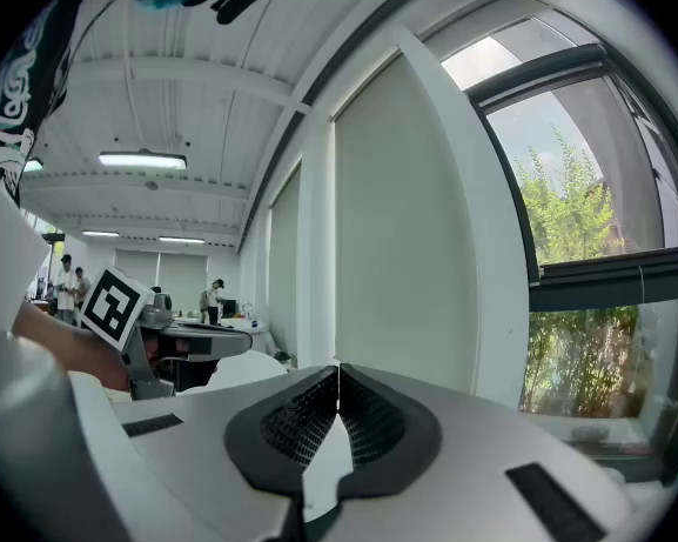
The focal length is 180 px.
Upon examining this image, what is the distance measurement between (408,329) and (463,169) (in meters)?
0.584

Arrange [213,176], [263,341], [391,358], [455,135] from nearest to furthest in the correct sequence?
[455,135]
[391,358]
[263,341]
[213,176]

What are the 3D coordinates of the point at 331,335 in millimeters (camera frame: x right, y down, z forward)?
(-44, 410, 1082)

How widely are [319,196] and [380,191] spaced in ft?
1.555

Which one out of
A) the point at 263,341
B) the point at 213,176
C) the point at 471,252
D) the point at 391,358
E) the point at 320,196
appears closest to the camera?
the point at 471,252

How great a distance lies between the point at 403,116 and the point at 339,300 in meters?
1.107

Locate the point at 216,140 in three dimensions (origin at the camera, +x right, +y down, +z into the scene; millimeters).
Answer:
(-1765, -1910, 1927)

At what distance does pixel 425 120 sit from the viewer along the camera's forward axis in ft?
2.066

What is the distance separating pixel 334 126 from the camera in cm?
133.3

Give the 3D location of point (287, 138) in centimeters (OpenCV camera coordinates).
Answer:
(-66.1, -172.3, 193.9)

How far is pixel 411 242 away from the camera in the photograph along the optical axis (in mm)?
695

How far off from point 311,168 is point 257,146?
179.5 cm

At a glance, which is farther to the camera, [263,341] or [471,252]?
[263,341]

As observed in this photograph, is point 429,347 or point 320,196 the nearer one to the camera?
point 429,347

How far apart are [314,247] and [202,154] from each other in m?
2.889

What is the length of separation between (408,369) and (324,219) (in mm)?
987

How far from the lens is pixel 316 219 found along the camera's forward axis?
1.135 metres

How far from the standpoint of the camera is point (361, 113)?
1.029 meters

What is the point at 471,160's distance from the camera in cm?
33.0

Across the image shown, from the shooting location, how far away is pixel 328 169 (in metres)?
1.236

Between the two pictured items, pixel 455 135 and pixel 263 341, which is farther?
pixel 263 341

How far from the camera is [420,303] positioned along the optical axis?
0.644 meters

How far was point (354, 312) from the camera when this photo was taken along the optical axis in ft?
3.161
